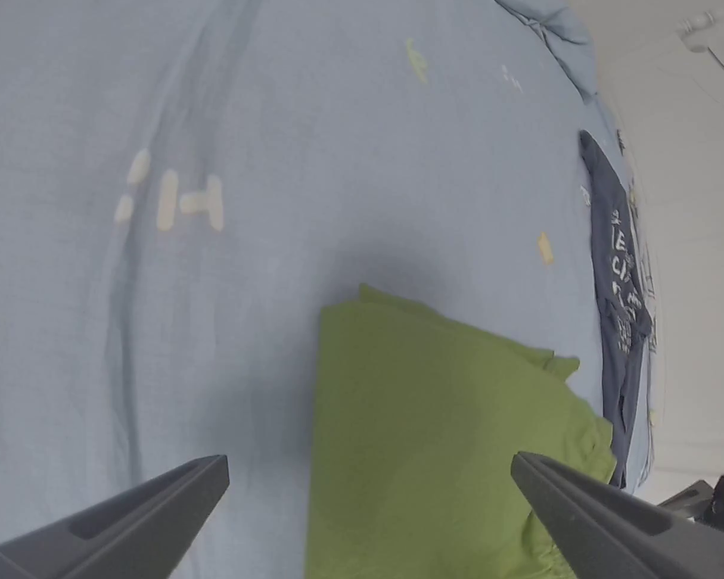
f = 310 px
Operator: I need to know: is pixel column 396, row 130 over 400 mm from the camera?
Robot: No
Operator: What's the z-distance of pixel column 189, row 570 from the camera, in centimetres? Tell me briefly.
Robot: In this image, the depth of pixel column 189, row 570 is roughly 9.3 cm.
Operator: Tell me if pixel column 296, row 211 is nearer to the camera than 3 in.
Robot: No
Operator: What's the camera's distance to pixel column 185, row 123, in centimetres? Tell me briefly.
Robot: From the lens, pixel column 185, row 123 is about 12.8 cm away.
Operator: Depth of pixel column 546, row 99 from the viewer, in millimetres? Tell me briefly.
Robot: The z-distance from the camera to pixel column 546, row 99 is 412 mm.
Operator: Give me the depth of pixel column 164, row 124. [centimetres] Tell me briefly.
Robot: Relative to the camera, pixel column 164, row 124 sits at a depth of 12.3 cm.
